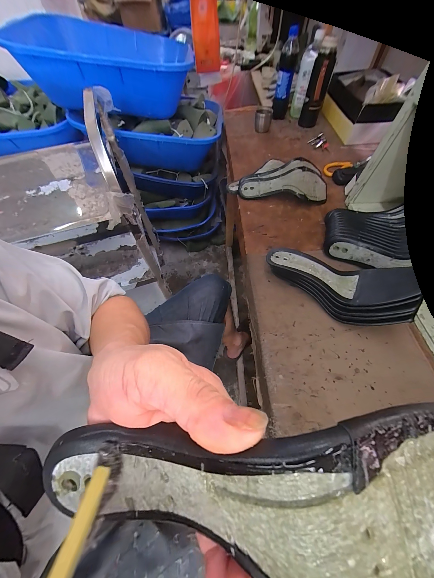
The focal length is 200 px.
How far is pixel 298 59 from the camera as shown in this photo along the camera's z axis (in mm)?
664

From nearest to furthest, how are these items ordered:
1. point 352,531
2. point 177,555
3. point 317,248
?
point 352,531
point 177,555
point 317,248

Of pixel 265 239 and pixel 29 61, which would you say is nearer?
pixel 265 239

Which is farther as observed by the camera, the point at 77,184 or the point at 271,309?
the point at 77,184

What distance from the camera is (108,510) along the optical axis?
0.115 metres

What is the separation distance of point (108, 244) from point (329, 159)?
86.7cm

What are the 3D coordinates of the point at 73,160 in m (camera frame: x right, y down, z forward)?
(-0.471, -0.423, 0.650)

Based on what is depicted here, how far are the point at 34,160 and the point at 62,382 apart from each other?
815 millimetres

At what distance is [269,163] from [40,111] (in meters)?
1.105

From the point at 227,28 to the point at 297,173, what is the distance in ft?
6.468

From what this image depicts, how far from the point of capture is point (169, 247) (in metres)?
1.379

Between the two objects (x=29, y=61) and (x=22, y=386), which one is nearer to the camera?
(x=22, y=386)

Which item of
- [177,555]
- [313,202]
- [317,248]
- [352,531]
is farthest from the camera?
[313,202]

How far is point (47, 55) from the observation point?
64.8 centimetres

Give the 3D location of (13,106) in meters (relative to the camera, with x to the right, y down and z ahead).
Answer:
(-0.925, -0.830, 0.901)

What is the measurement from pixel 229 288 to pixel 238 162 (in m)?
0.442

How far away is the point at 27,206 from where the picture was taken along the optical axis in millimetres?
548

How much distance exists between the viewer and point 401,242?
0.392 m

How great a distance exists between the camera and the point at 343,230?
0.432m

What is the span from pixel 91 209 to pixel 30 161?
38.2 centimetres

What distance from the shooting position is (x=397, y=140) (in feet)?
1.325

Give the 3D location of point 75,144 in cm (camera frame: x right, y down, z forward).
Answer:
(-51.3, -52.1, 71.5)

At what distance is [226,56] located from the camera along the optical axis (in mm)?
1231
